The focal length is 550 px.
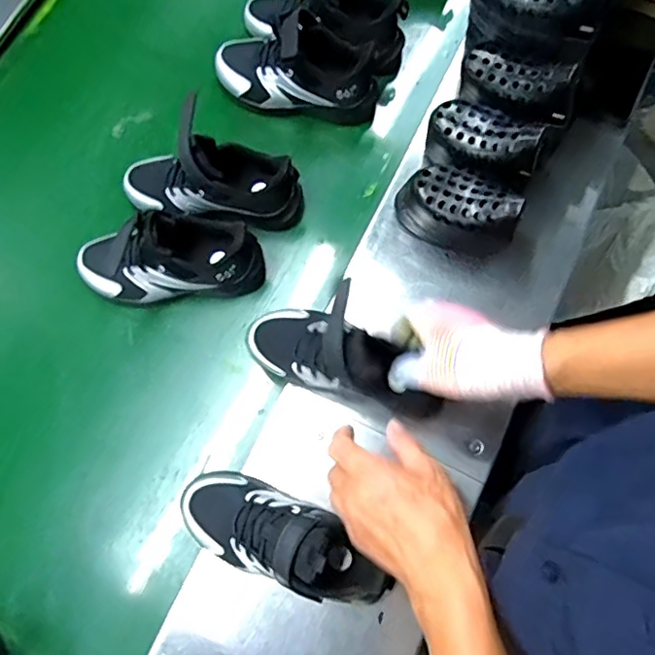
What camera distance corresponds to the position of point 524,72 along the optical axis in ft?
1.981

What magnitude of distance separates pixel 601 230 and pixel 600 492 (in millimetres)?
770

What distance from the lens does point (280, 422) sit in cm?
62.2

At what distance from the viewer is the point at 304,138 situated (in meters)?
0.730

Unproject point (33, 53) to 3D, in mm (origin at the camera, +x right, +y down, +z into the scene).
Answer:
(-400, -372, 748)

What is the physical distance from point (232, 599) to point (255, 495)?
0.120 m

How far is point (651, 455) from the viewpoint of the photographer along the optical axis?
0.345 metres

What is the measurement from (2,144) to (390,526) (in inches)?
26.89

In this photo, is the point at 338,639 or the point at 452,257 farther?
the point at 452,257

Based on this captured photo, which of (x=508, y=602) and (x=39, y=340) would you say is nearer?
(x=508, y=602)

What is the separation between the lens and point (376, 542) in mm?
410

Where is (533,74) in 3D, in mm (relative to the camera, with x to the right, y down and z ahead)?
(223, -274, 596)

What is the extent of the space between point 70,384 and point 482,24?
67.8 cm

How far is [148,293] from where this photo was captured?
0.633 meters

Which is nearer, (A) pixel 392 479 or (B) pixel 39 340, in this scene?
(A) pixel 392 479

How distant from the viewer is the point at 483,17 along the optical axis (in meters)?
0.634

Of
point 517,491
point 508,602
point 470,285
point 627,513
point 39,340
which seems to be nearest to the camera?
point 627,513

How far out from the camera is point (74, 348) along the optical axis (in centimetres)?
72.8

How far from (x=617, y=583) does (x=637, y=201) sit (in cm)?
95.1

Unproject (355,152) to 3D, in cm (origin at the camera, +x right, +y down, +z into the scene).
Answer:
(3.6, -23.1, 72.4)

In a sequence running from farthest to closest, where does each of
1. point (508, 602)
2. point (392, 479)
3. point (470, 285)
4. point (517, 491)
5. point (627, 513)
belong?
point (470, 285), point (517, 491), point (392, 479), point (508, 602), point (627, 513)

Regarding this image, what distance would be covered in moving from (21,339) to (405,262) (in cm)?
50.4

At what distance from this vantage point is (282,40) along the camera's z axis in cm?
61.8
